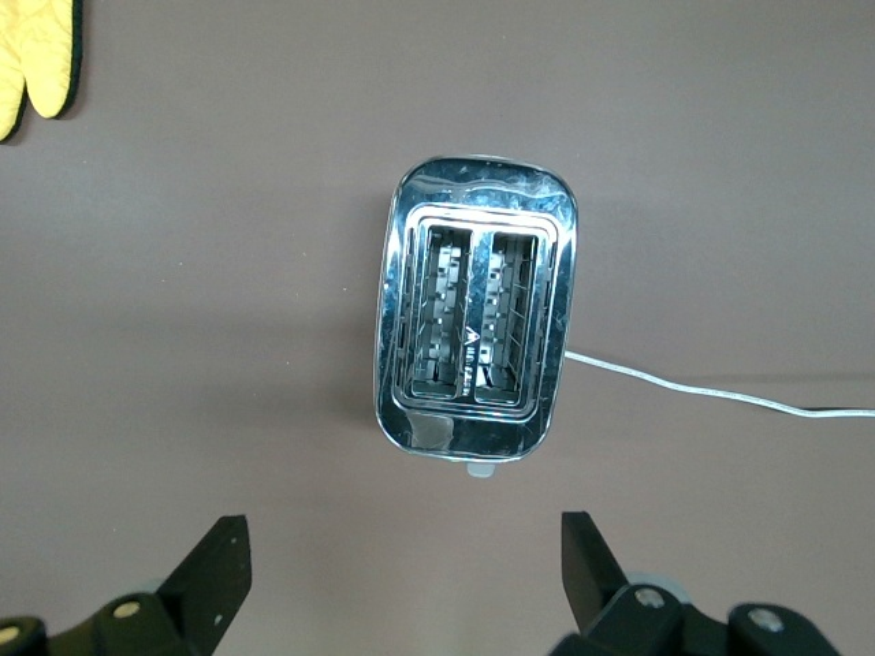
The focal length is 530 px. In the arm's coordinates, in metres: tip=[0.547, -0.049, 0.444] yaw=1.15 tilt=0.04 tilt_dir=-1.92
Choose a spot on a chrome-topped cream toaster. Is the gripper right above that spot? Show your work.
Chrome-topped cream toaster: pixel (475, 330)
Going straight down, the gripper lands at: (439, 347)
Gap right in the picture ≈ 0.033 m
Gap up in the picture ≈ 0.028 m
Picture right, in the arm's axes = (cos(yaw), sin(yaw)) = (cos(1.15), sin(1.15)) = (0.408, 0.913)
Picture up, in the arm's axes = (-sin(yaw), cos(yaw)) = (-0.913, 0.408)
Move = gap right × picture right + gap up × picture up = 0.033 × (0.408, 0.913) + 0.028 × (-0.913, 0.408) = (-0.012, 0.042) m
New position = tip + move = (0.547, -0.049) + (-0.012, 0.042) = (0.535, -0.007) m
Distance to move = √((-0.012)² + 0.042²) = 0.044 m
Lined up (within 0.02 m)? 0.044 ≥ 0.02, so no
